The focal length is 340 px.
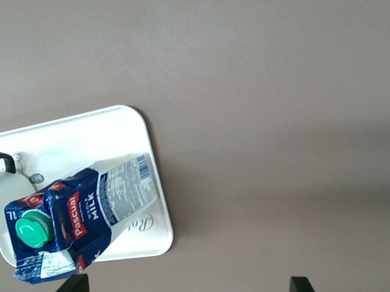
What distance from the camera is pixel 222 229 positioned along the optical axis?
46.7 cm

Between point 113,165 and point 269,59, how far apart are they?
223mm

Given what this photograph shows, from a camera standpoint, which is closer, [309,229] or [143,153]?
[309,229]

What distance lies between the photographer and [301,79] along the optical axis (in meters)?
0.402

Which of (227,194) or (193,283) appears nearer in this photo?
(227,194)

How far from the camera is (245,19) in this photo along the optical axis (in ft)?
1.337

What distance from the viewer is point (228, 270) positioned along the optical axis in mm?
476

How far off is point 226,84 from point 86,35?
0.201 m

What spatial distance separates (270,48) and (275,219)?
0.712 ft

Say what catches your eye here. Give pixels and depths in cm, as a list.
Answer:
- tray [99,138]: 48.7 cm
- milk [76,213]: 33.8 cm

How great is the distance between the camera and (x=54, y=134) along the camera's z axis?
507 millimetres

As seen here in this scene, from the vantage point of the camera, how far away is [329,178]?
41.4cm

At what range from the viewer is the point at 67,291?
5.20 inches

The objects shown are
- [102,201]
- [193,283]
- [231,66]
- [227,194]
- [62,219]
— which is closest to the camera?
[62,219]

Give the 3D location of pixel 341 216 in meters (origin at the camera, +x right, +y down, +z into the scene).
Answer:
(0.186, 0.090, 0.419)

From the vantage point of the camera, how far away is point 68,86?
0.488m

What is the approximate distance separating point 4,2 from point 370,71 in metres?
0.488

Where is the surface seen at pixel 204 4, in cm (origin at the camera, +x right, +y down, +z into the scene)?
(1.2, -17.0, 41.7)
